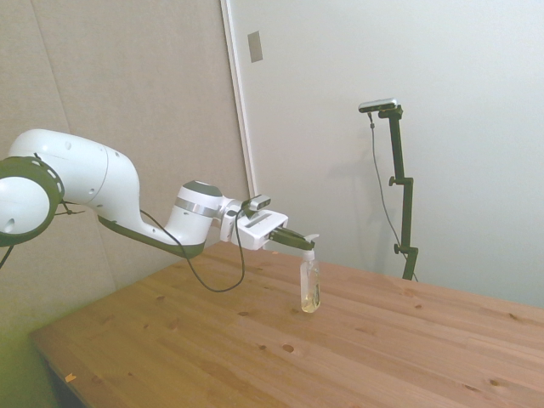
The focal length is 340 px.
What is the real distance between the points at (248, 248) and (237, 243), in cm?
3.0
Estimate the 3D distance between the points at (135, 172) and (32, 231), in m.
0.21
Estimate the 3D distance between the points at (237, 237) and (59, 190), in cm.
36.5
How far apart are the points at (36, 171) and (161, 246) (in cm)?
31.0
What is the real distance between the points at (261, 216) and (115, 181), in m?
0.39
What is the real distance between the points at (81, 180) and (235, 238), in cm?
33.3
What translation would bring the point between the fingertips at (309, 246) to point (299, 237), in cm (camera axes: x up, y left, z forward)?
1.9, 2.3, 0.7
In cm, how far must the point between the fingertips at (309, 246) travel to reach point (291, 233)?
5.5
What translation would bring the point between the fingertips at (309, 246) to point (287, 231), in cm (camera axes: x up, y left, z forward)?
3.2, 5.0, 2.6
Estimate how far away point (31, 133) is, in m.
0.49
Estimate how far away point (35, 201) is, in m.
0.42
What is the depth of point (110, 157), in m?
0.56
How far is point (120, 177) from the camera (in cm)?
57.3
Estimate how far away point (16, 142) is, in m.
0.49
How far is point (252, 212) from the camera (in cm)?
82.7
